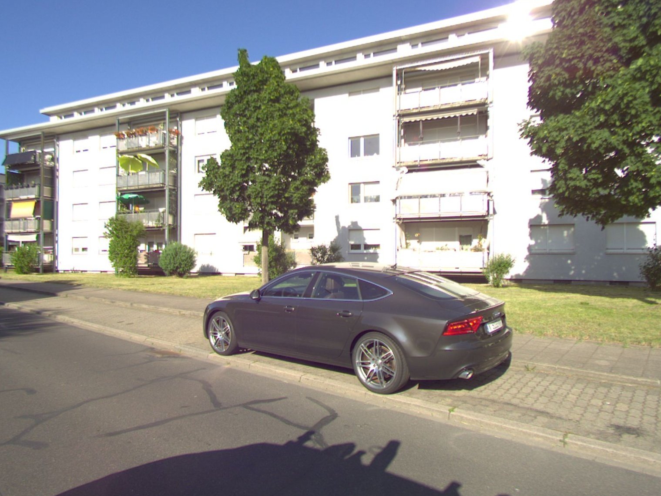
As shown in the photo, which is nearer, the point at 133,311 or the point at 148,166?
the point at 133,311

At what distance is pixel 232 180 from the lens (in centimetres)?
1399

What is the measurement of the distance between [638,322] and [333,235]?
1900 centimetres

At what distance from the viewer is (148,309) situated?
11930 millimetres

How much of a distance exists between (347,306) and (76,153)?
1518 inches

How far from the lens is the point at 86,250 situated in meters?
35.3

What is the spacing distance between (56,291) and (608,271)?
25313 millimetres

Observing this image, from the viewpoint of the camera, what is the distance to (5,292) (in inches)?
773

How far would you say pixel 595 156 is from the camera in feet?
34.7

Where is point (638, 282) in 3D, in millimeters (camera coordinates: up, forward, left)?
(-1573, 21053, -14308)

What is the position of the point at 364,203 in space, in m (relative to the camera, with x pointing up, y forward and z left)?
(2.61, 26.31, -2.04)

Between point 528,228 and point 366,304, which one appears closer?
point 366,304

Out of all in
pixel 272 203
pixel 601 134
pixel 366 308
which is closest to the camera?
pixel 366 308

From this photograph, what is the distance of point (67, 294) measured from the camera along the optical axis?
17.1 m

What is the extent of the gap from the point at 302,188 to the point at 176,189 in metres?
19.2

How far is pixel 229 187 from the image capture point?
13.9 metres

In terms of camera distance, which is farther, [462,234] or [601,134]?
[462,234]

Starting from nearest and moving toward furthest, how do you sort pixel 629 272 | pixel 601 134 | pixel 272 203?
1. pixel 601 134
2. pixel 272 203
3. pixel 629 272

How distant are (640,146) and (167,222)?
1076 inches

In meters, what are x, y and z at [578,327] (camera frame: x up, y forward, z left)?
(-1.34, 7.82, -4.31)

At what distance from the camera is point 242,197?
1434cm

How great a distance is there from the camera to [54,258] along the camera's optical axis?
1417 inches

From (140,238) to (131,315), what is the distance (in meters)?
17.1
